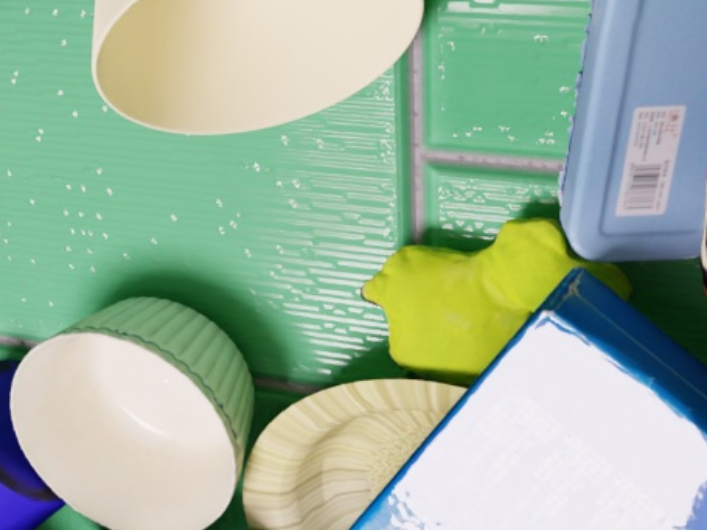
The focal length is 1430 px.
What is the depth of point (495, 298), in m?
0.559
